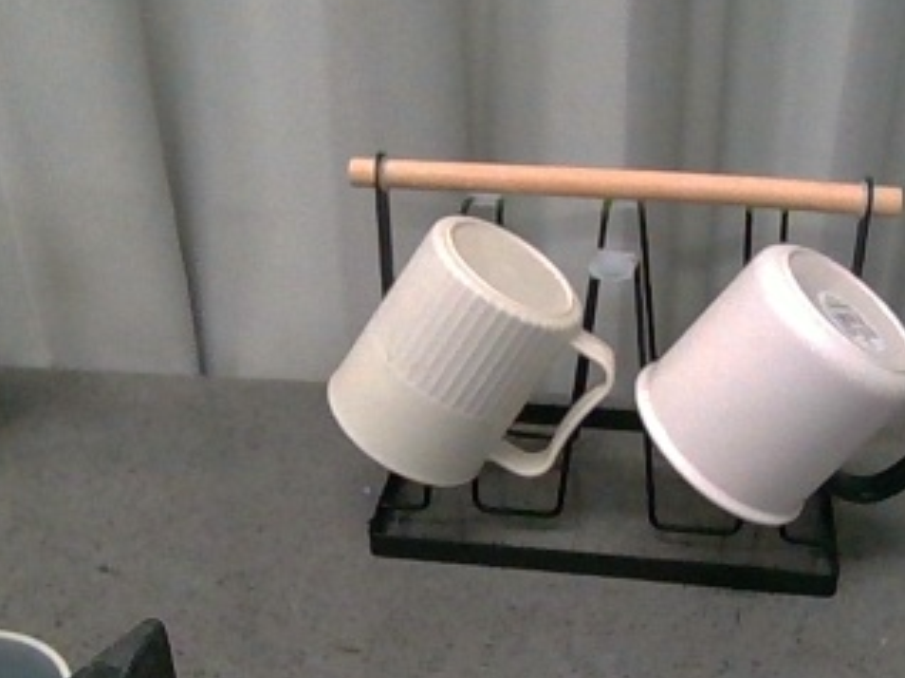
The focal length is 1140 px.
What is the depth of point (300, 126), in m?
0.621
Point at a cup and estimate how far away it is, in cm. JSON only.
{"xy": [476, 317], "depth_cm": 46.8}
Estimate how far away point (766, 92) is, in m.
0.621
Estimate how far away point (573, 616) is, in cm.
52.0
